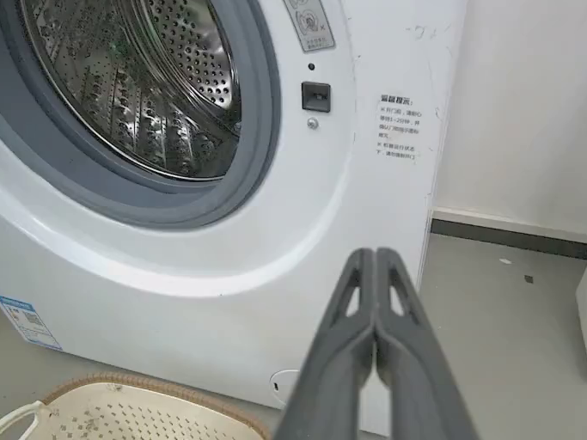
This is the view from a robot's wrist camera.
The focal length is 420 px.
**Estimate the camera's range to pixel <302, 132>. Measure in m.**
around 0.357 m

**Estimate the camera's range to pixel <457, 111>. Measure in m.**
around 0.780 m

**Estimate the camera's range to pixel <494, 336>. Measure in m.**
around 0.701 m

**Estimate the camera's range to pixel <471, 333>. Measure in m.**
around 0.713 m

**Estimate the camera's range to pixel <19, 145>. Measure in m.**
around 0.496 m

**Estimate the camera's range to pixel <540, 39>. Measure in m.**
around 0.661 m

